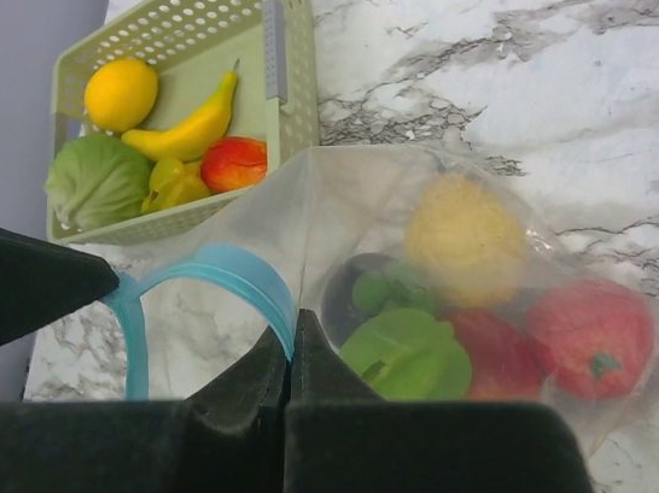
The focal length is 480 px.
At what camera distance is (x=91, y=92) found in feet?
1.61

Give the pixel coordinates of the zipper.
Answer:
(235, 268)

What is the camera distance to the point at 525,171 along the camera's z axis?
1.065ft

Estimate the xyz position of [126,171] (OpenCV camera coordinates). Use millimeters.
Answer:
(-194, -71, 448)

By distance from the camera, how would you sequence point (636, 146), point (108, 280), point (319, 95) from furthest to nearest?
point (319, 95) → point (636, 146) → point (108, 280)

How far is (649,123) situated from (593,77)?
0.152 feet

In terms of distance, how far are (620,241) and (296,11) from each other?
0.29 metres

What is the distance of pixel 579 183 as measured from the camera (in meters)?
0.31

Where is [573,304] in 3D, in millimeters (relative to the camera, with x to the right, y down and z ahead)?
(141, 34, 275)

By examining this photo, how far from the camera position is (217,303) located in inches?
17.76

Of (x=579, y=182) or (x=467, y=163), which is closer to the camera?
(x=579, y=182)

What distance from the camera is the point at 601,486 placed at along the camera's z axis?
27.8cm

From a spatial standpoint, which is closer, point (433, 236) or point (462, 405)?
point (462, 405)

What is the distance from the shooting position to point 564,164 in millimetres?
313

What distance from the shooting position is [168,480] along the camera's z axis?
3.3cm

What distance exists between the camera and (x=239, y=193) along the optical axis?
350mm

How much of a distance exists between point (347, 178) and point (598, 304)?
7.80 inches

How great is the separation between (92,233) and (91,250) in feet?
0.50
